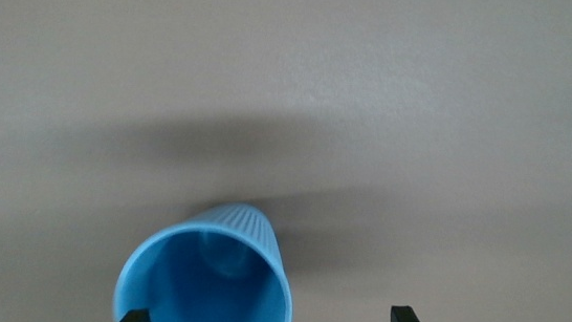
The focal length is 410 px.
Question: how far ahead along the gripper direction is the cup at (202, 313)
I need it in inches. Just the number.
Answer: 2.9

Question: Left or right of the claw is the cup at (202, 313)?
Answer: left

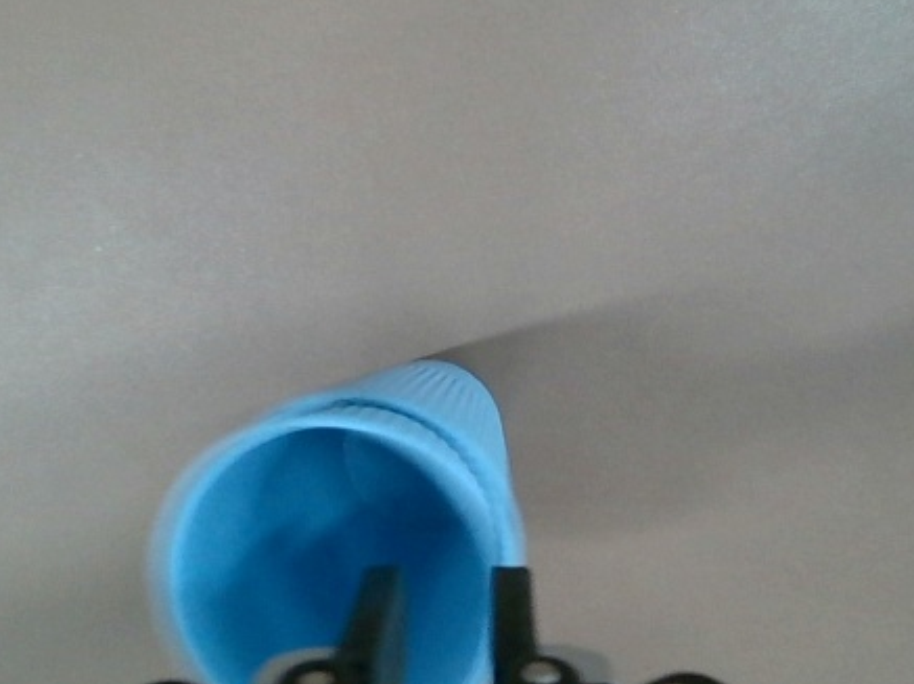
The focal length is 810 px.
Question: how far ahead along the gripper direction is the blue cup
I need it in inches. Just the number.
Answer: 2.2

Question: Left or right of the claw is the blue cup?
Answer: left

